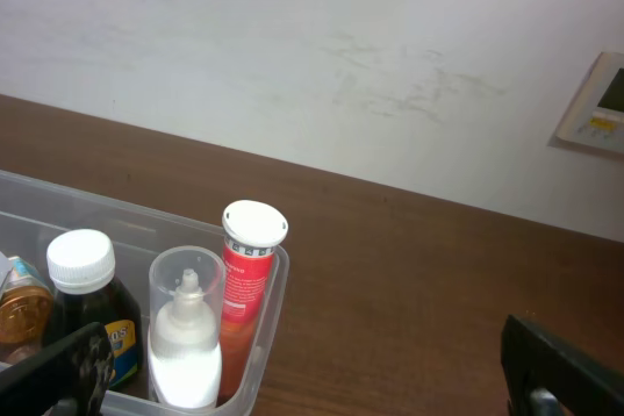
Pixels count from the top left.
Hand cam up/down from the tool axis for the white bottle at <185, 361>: down
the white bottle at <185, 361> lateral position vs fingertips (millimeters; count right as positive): -47
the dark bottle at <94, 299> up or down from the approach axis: down
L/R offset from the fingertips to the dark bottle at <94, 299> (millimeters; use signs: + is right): -105
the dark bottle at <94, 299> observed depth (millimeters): 199
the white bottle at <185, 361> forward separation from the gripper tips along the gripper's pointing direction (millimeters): 51
